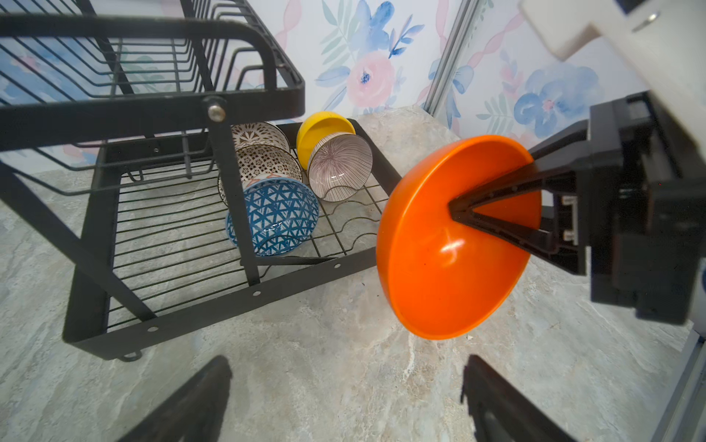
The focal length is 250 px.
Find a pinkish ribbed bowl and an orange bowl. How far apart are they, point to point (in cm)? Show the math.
Pinkish ribbed bowl: pixel (339, 167), depth ≈ 44.9 cm
Orange bowl: pixel (439, 268), depth ≈ 18.2 cm
Difference across the image ≈ 15.2 cm
Depth difference = 44.9 - 18.2 = 26.7 cm
Total distance = sqrt(difference across the image^2 + depth difference^2) = sqrt(15.2^2 + 26.7^2) = 30.7 cm
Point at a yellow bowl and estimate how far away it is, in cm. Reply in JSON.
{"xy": [321, 126], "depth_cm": 41.8}
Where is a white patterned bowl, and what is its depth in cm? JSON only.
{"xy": [267, 163], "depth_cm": 31.5}
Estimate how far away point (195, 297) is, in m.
0.313
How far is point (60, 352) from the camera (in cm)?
25.9
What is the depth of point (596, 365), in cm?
34.0
